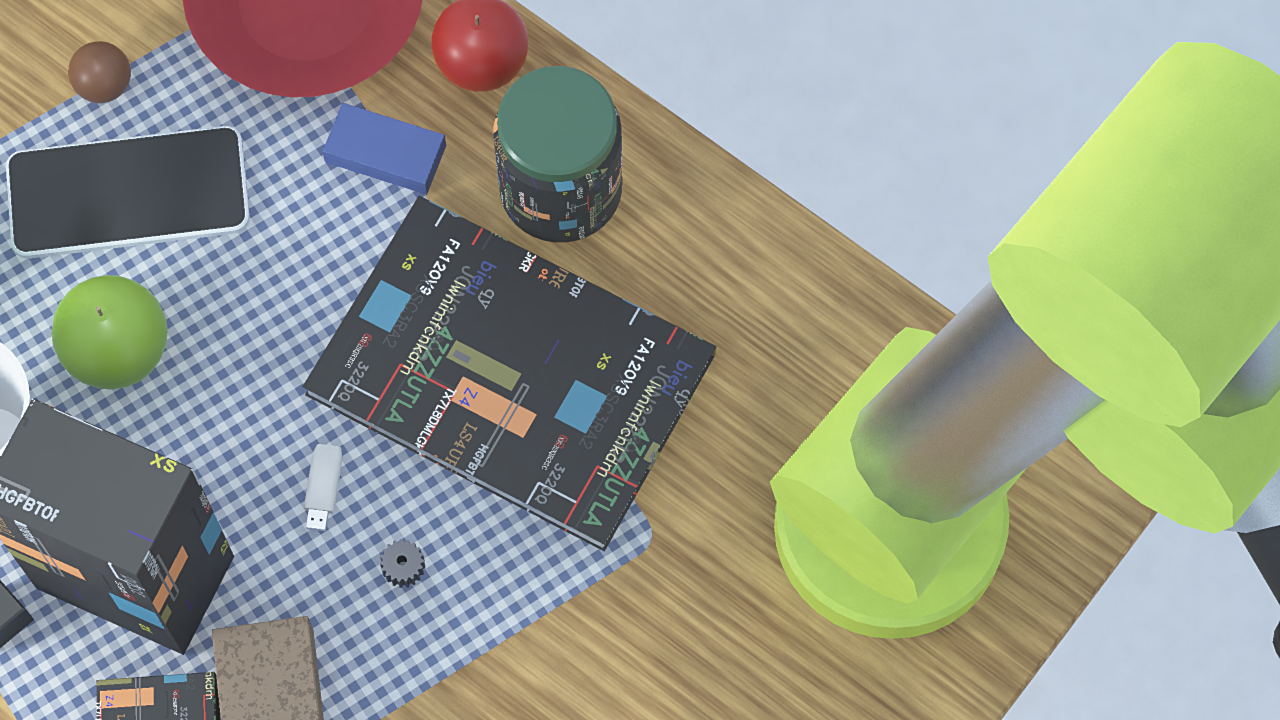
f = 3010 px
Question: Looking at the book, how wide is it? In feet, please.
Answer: ~0.5ft

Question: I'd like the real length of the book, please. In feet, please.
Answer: ~0.7ft

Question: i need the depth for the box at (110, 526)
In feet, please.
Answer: ~5.5ft

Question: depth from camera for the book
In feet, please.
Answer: ~6.1ft

